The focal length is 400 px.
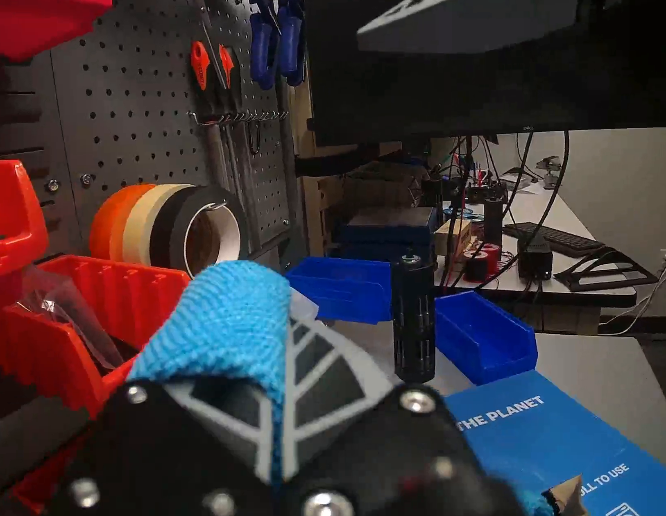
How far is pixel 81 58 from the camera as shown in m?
0.334

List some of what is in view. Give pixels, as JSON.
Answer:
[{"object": "towel", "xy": [226, 328]}]

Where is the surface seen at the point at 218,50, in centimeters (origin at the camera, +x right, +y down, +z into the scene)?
(-15.1, -28.1, 49.6)

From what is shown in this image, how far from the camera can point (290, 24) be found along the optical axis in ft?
1.757

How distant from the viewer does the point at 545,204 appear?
171.6 cm

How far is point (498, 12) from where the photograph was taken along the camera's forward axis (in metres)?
0.125

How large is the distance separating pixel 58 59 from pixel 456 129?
50.3 cm

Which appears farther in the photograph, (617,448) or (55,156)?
(55,156)

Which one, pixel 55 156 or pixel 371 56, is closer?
pixel 55 156

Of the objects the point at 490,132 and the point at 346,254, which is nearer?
the point at 490,132

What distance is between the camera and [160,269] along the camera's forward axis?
0.980 ft

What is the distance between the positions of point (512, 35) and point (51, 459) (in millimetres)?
442

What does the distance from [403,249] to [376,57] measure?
56.5 cm

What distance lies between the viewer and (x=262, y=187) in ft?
2.213

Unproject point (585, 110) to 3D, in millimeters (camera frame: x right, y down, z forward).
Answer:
(369, -205, 551)

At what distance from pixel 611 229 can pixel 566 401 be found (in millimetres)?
2426

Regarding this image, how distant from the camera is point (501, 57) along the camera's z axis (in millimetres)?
524

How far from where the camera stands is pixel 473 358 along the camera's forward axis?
2.148 ft
